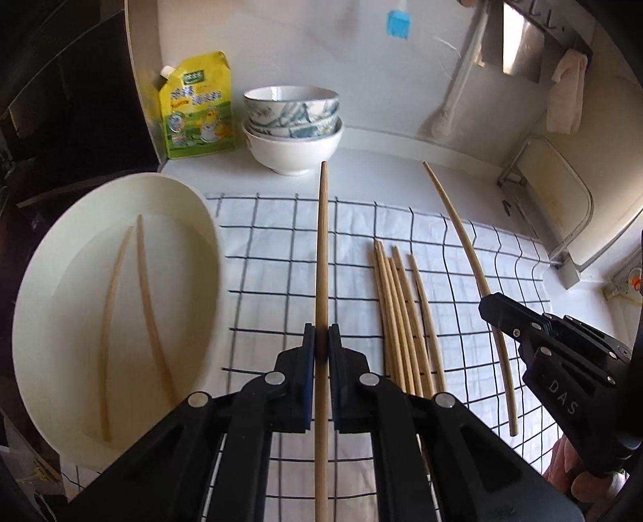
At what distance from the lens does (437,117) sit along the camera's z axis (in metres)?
0.33

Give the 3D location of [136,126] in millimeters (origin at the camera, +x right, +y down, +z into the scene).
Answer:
(-277, -214, 244)

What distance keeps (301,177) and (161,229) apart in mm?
202

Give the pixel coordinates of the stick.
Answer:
(322,257)

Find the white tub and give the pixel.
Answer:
(201,225)

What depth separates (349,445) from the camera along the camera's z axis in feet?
0.55

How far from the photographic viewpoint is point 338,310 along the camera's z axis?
233 mm

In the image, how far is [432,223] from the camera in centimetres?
27.8

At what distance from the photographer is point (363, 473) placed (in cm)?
15.5

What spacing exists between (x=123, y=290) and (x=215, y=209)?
14.4 centimetres

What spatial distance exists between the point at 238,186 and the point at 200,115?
14.9 cm

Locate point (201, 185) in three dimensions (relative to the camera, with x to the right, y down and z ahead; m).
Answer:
(-0.173, -0.121, 0.311)

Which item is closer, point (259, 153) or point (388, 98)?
point (259, 153)

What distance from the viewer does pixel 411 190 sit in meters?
0.35

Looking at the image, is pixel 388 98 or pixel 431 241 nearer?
pixel 431 241

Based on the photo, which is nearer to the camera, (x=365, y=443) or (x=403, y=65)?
(x=365, y=443)

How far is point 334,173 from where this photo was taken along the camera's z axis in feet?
1.14

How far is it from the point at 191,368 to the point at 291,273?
0.440 feet

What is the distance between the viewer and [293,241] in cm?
26.5
